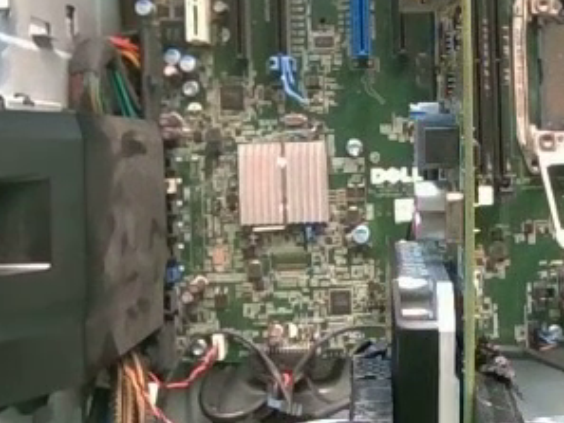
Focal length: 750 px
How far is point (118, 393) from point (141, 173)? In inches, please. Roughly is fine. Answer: 4 inches
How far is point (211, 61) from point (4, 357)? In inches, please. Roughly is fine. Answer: 7 inches
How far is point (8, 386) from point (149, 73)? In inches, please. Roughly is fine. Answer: 6 inches
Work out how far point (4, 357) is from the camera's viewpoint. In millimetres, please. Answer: 262 millimetres
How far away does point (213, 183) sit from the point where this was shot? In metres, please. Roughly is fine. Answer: 0.39 metres
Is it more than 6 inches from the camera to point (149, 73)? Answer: yes
